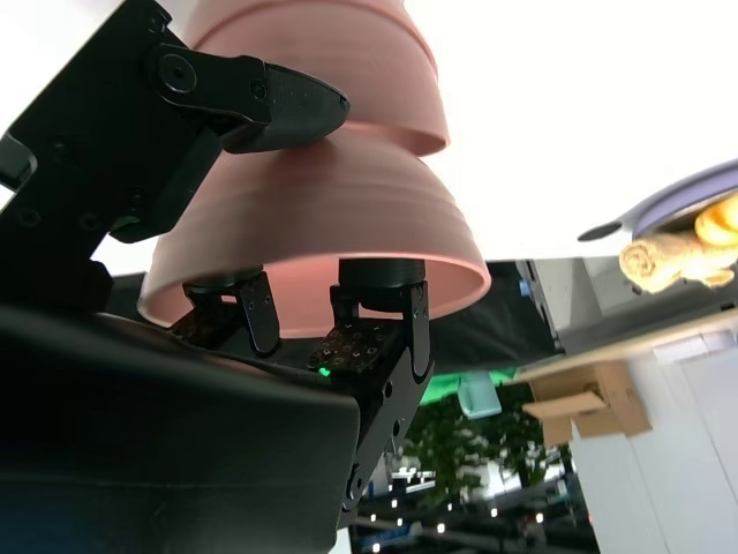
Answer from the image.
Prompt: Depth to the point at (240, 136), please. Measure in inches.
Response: Looks like 3.8 in.

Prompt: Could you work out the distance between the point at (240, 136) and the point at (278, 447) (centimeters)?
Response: roughly 6.3 cm

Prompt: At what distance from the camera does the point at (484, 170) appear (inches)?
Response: It's about 16.1 in away.

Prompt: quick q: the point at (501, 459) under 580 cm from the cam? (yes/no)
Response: Yes

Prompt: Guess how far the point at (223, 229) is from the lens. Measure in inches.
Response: I'd estimate 4.6 in.

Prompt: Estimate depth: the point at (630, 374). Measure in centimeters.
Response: Around 198.4 cm.

